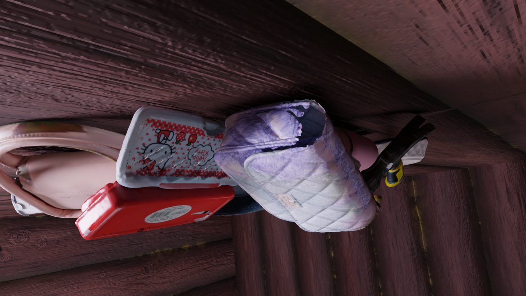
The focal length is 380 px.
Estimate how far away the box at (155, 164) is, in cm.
42.9
